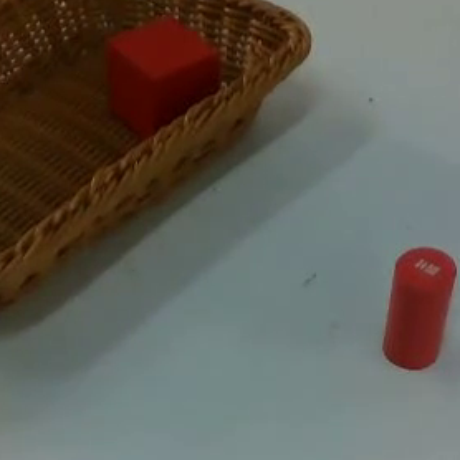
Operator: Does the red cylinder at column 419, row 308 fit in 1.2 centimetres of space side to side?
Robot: nope
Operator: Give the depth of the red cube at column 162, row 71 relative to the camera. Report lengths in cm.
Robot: 58.0 centimetres
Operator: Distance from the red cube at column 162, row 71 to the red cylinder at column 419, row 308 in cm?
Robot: 21.4 centimetres
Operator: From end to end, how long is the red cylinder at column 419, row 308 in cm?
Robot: 6.5 centimetres
